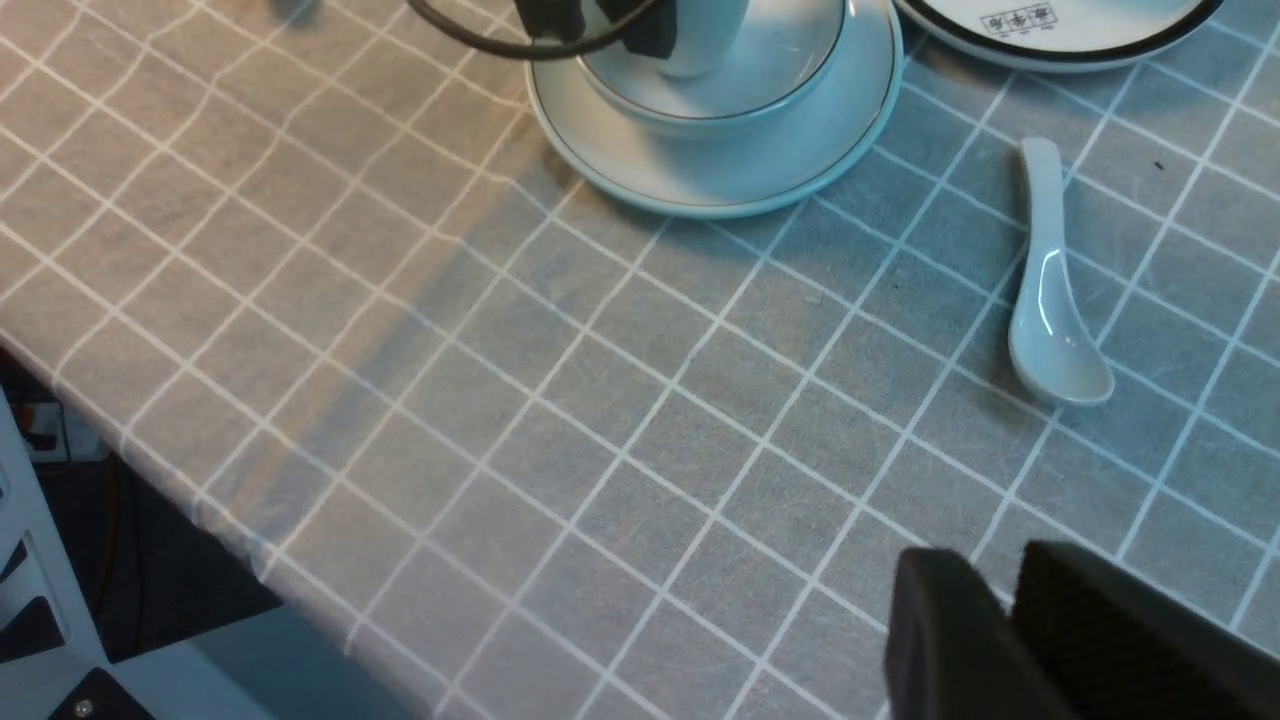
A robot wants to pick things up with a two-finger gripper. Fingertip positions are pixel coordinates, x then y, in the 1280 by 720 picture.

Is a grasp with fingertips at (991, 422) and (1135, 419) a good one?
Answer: No

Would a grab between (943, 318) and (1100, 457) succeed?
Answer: No

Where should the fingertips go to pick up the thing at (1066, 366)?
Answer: [[986, 273], [1086, 267]]

